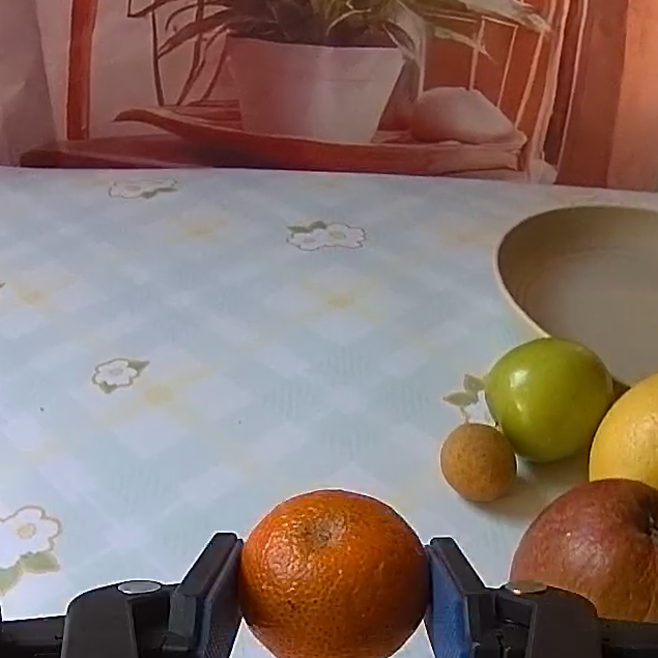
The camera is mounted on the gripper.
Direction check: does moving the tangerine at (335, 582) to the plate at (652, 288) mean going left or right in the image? right
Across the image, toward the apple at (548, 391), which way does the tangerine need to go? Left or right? right
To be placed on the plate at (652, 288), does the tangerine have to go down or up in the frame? up
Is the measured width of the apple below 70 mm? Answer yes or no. yes
